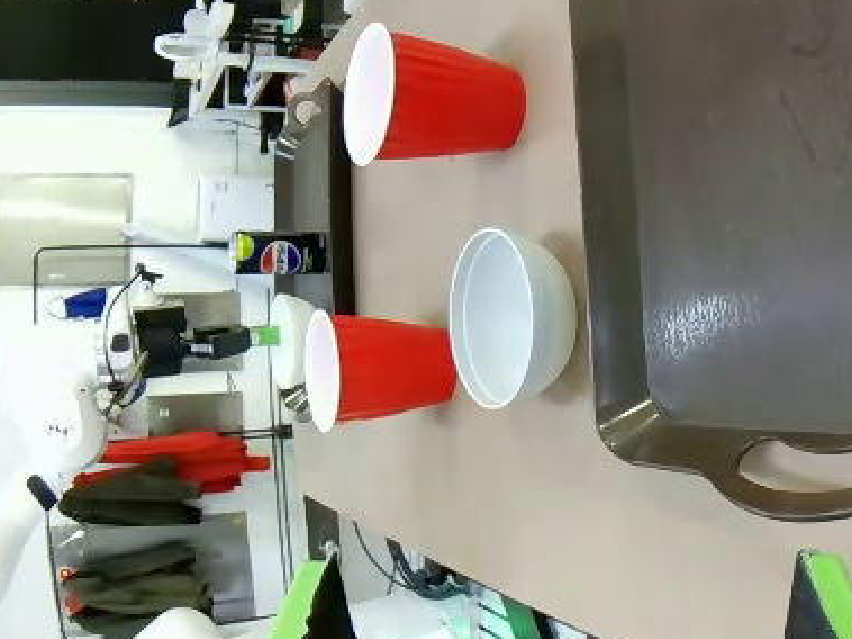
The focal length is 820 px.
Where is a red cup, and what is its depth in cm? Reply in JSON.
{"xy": [423, 97], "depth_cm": 49.9}
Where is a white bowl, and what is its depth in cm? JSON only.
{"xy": [493, 327], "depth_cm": 55.9}
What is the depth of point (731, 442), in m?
0.384
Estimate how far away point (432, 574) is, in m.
1.008
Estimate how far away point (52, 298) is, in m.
3.546
